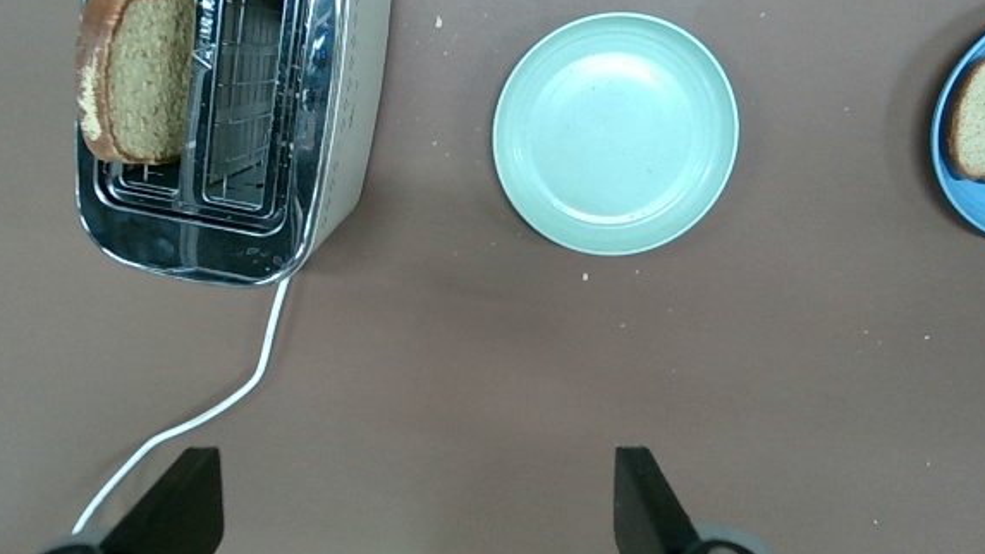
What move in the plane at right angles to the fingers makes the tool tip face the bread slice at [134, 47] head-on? Left by 16.8 centimetres; up by 13.2 centimetres.
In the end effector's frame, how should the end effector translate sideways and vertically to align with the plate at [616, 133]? Right by 13.8 centimetres; up by 9.0 centimetres.
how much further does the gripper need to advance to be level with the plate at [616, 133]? 40.4 centimetres.
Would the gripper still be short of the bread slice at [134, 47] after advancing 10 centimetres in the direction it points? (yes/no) Yes.
